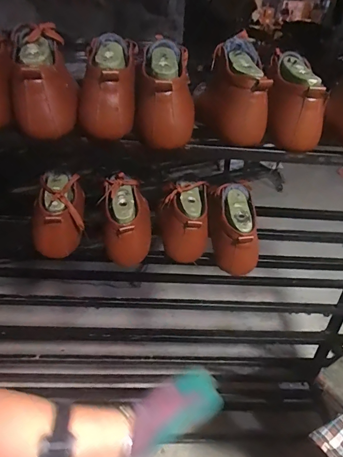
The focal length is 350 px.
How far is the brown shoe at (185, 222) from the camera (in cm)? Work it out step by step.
Edge pixels: (183, 180), (182, 263)
Actual span across the line of sight ≈ 15.8 cm
Span in the image = √((183 - 182)² + (263 - 180)²) = 83 px
Depth = focal length · actual span / span in the image = 350 · 15.8 / 83 = 66.6 cm
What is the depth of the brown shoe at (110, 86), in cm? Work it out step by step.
Edge pixels: (114, 33), (105, 140)
Actual span across the line of sight ≈ 16.6 cm
Span in the image = √((114 - 105)² + (140 - 33)²) = 107 px
Depth = focal length · actual span / span in the image = 350 · 16.6 / 107 = 54.3 cm
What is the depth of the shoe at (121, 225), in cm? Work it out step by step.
Edge pixels: (119, 172), (132, 267)
Actual span across the line of sight ≈ 17.7 cm
Span in the image = √((132 - 119)² + (267 - 172)²) = 96 px
Depth = focal length · actual span / span in the image = 350 · 17.7 / 96 = 64.5 cm
